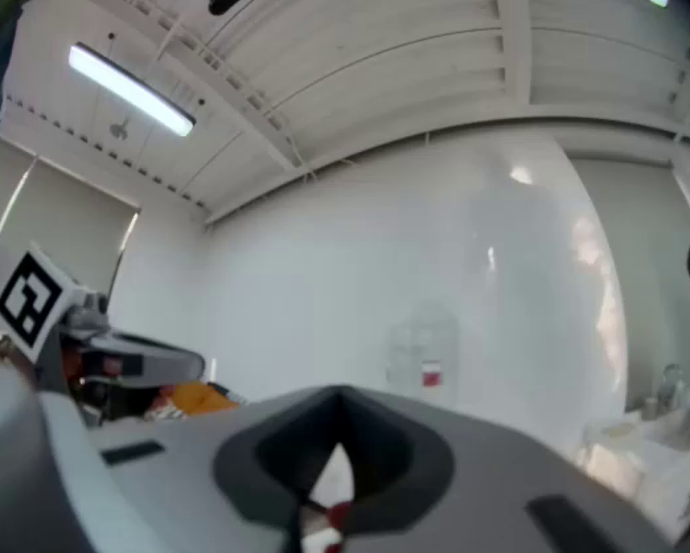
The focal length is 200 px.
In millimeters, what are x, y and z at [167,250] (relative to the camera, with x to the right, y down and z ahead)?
(-2460, -398, 2205)

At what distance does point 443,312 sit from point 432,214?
0.650m

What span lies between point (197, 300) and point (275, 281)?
1.655 meters

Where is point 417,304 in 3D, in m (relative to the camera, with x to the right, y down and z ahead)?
(0.390, 0.151, 1.032)

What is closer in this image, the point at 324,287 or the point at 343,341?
the point at 343,341

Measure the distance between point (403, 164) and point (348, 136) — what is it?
633 mm

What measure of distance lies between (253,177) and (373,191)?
160.5cm

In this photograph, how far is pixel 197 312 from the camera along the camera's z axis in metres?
2.276

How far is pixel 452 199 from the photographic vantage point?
1133 mm

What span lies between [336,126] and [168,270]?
2.731m

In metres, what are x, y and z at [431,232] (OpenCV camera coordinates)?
(0.517, -0.269, 1.133)

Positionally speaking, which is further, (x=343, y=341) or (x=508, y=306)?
(x=343, y=341)

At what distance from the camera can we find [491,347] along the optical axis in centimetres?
78.7

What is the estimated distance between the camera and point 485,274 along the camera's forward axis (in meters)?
0.909

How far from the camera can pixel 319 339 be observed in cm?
124.6

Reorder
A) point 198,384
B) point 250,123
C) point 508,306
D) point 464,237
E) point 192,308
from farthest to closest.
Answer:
point 192,308
point 198,384
point 250,123
point 464,237
point 508,306

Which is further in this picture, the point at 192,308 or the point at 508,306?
the point at 192,308

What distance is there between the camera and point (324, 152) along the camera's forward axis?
1.730 m

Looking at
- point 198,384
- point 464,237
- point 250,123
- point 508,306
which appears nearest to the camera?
point 508,306

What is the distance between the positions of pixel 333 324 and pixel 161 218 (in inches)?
114.05

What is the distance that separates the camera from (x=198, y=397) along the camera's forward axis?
1373 mm

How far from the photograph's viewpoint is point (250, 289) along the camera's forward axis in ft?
5.880

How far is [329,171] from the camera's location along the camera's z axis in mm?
1816
